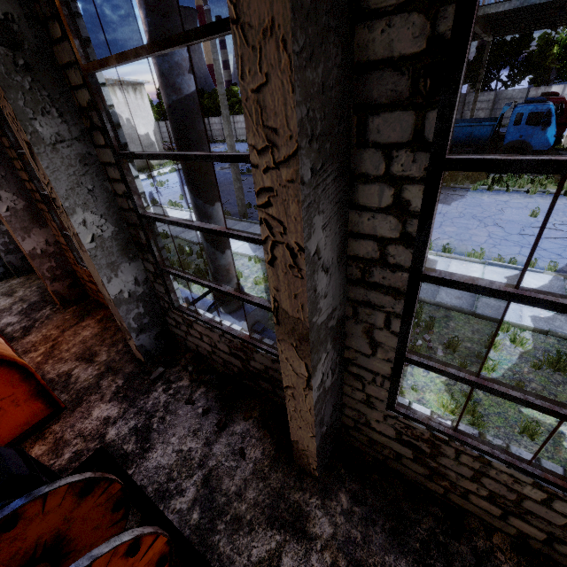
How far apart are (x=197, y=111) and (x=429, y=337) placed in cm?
692

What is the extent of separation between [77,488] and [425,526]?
4273mm

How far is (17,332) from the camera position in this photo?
820 cm

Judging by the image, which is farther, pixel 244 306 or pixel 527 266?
pixel 527 266

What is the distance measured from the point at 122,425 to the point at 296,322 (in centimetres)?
478

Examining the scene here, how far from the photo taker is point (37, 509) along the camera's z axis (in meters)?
2.72

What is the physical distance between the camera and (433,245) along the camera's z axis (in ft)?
36.2

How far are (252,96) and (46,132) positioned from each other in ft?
13.5

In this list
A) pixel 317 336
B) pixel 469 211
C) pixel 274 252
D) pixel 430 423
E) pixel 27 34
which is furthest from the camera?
pixel 469 211

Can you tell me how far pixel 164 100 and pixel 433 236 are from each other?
1076cm

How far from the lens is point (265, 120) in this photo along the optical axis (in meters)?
1.75

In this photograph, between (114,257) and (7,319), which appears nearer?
(114,257)

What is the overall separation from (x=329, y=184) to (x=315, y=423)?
271cm

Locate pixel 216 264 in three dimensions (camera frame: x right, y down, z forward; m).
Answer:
(-1.43, -0.41, 6.07)

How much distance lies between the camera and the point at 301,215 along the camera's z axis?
1.96 metres

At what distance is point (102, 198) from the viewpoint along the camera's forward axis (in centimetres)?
487

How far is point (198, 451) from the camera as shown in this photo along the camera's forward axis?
4.76 meters

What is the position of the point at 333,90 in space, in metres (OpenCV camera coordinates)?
(0.33, -1.28, 1.89)

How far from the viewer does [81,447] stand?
5117 mm

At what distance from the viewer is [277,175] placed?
191 cm

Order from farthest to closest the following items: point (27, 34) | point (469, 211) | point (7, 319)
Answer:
point (469, 211), point (7, 319), point (27, 34)

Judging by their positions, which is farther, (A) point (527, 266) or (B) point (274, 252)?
(A) point (527, 266)

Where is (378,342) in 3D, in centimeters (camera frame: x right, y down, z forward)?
(108, 67, 321)
